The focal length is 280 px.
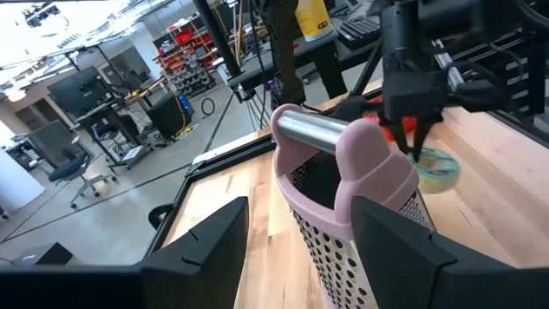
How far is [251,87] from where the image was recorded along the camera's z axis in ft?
3.740

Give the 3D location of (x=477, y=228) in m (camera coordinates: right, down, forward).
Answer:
(0.257, 0.094, 0.350)

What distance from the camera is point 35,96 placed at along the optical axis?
4.903 meters

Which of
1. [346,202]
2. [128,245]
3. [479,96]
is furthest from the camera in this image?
[128,245]

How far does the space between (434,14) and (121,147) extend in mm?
5252

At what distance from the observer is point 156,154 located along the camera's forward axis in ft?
14.409

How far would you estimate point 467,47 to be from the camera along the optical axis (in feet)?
2.389

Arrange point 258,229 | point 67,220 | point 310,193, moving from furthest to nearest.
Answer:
point 67,220, point 258,229, point 310,193

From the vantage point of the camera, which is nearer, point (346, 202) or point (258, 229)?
point (346, 202)

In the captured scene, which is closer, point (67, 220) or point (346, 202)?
point (346, 202)

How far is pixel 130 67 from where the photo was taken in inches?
198.31

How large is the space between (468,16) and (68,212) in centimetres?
479.7

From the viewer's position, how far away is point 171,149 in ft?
13.998

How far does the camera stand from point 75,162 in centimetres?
357.4

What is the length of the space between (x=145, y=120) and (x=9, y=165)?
233.6cm

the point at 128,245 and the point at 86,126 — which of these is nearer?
the point at 128,245

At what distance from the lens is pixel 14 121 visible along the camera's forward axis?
15.922 ft

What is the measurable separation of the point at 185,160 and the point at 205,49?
2.775 meters

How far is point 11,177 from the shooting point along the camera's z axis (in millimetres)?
4709

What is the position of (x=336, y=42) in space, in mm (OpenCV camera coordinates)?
(232, -422, 1065)

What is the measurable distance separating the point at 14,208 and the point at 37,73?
7.733 feet

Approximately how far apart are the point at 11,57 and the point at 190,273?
657.1 cm

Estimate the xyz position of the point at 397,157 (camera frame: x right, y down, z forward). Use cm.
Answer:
(8.8, 0.2, 19.9)
